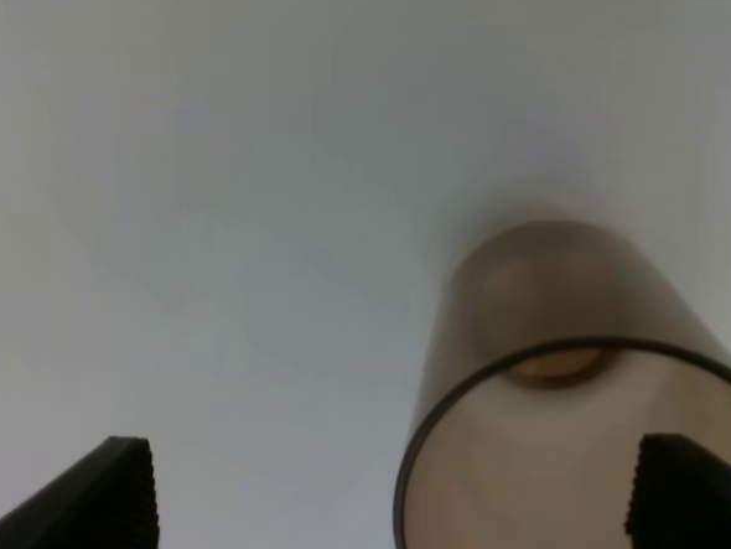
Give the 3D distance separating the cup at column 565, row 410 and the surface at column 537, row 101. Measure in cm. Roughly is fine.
I get 9 centimetres.
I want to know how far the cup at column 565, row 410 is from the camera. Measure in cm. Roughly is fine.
I'd say 23 centimetres.
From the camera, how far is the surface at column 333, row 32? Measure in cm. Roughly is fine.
I'd estimate 21 centimetres.
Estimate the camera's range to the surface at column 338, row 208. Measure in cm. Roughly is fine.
Depth: 22 centimetres.
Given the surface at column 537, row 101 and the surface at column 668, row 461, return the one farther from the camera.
The surface at column 537, row 101 is the more distant one.
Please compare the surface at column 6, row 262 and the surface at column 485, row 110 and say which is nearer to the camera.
The surface at column 485, row 110 sits closer.
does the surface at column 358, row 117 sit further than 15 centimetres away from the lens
Yes.
